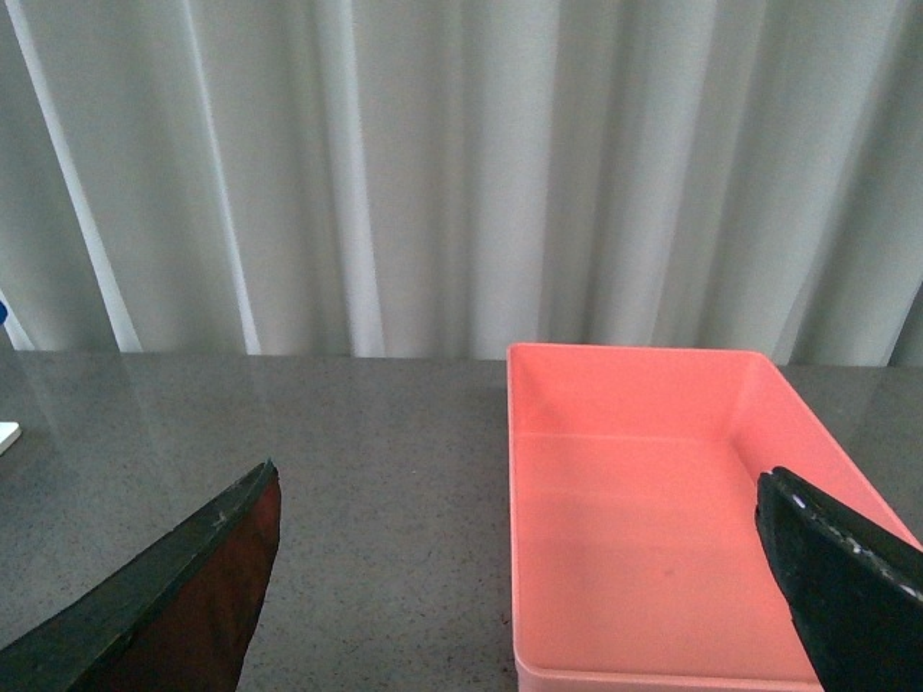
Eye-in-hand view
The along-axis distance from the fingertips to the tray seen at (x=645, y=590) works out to 0.207m.
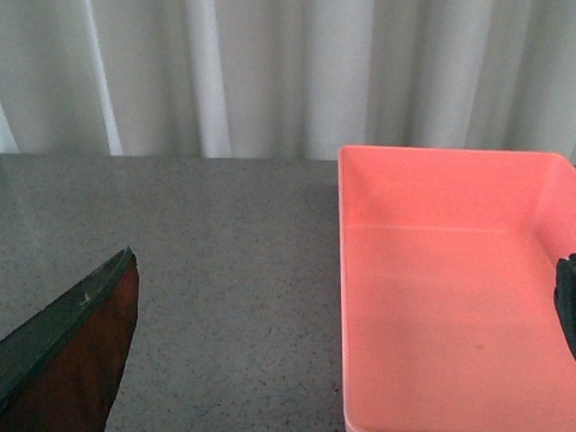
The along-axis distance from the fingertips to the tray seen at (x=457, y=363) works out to 0.205m.
